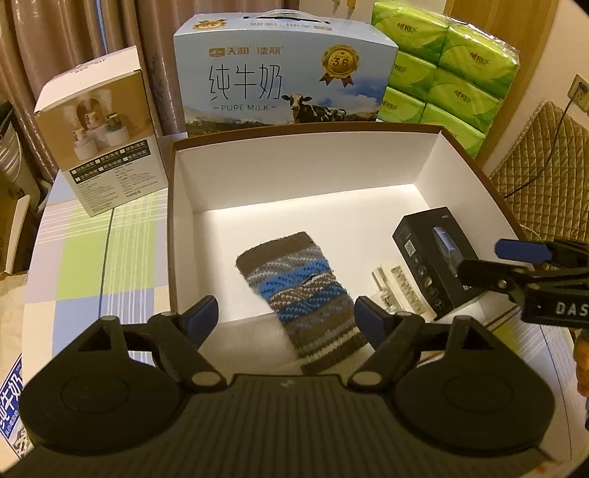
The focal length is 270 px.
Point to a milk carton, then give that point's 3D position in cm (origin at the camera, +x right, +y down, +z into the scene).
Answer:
(284, 81), at (-0.4, -19.1, 30.6)

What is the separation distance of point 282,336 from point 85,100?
326mm

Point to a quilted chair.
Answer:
(561, 196)

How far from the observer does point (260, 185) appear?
1.085 feet

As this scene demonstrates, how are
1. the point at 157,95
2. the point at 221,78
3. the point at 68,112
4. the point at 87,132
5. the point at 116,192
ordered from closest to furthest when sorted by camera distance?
the point at 68,112, the point at 87,132, the point at 221,78, the point at 116,192, the point at 157,95

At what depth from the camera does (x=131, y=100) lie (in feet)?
0.784

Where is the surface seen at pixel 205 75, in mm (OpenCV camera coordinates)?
(-100, -195, 288)

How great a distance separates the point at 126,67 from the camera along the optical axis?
220 mm

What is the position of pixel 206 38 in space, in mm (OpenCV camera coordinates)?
(-93, -225, 247)

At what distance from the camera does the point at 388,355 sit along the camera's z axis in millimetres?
70

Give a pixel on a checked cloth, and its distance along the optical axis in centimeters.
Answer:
(92,257), 29.1 centimeters

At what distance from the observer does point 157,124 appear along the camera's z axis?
1.182m

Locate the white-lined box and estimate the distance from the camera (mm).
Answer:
(306, 169), 326 mm

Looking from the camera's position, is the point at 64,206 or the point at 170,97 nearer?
the point at 64,206

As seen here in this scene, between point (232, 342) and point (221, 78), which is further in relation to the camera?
point (221, 78)

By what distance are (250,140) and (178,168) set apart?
0.081 meters

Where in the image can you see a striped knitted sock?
(298, 291)

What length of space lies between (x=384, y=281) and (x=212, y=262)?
20.1cm

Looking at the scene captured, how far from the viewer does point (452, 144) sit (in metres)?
0.304

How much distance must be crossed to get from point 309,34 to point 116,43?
3.313ft

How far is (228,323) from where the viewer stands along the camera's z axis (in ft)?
0.879

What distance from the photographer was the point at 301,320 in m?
0.241
